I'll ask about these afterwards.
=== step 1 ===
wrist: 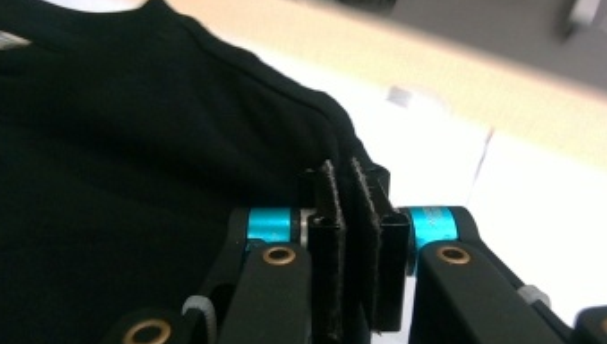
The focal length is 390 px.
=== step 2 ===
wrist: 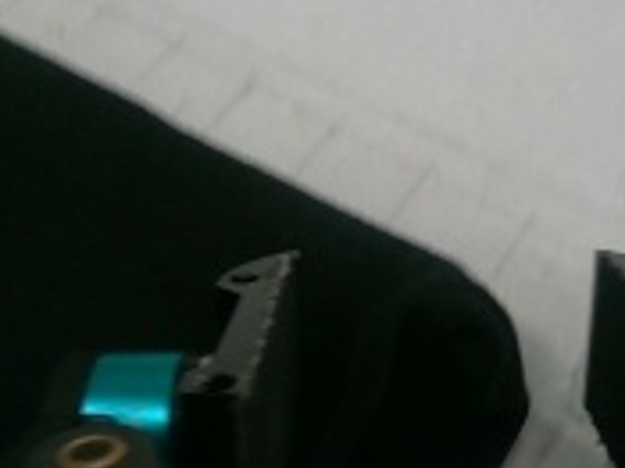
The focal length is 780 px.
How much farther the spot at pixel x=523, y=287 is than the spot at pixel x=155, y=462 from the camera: 53 millimetres.
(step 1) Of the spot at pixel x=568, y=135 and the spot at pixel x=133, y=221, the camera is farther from the spot at pixel x=568, y=135.
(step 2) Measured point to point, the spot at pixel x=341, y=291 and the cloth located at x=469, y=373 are 24 millimetres apart.
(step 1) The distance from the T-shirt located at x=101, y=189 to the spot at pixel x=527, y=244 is 207 millimetres.
